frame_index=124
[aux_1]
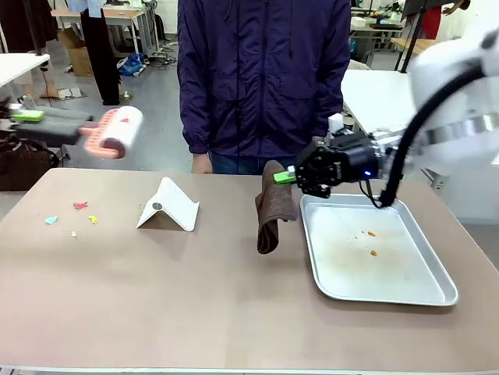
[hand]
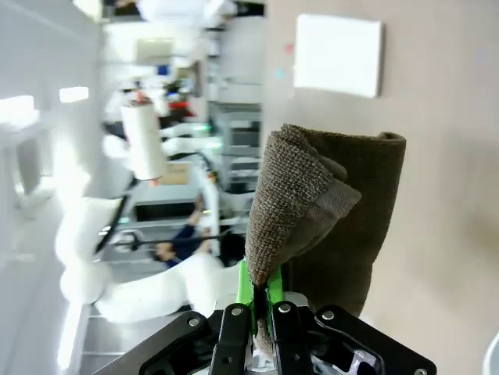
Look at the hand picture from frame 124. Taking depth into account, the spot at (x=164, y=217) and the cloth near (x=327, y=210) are 5.65 metres apart.
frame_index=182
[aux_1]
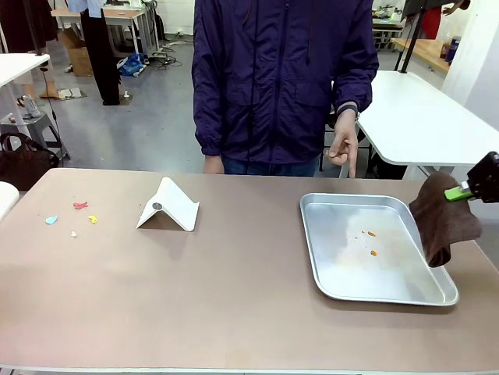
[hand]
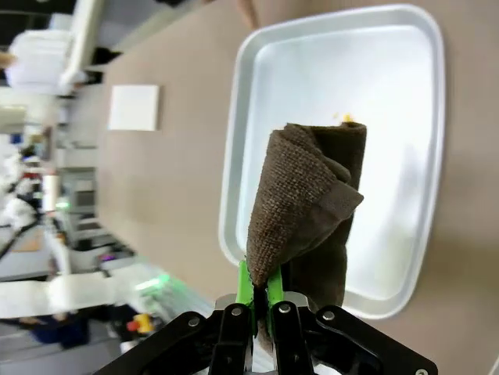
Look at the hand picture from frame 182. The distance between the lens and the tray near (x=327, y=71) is 0.34 metres.
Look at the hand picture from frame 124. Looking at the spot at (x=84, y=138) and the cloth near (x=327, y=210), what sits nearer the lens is the cloth near (x=327, y=210).
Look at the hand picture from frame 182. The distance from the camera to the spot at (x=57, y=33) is 1.64 metres.
